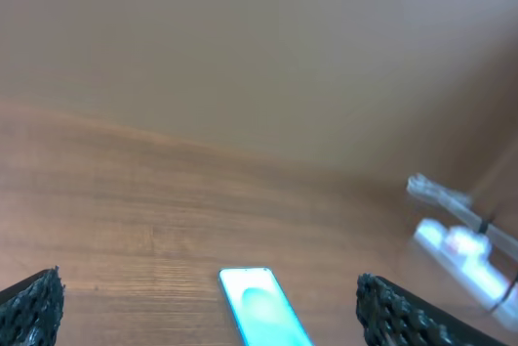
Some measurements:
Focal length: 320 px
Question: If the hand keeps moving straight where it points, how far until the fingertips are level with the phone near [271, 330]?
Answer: 5.3 inches along the approach axis.

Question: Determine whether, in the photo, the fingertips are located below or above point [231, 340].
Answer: The fingertips appear above point [231, 340] in the photo.

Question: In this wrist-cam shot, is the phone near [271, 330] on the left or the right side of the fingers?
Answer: Hmm, right.

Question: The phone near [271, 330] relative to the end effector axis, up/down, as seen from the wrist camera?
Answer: 7.6 inches down in the wrist view.

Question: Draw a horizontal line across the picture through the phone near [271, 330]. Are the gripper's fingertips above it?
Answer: Yes.

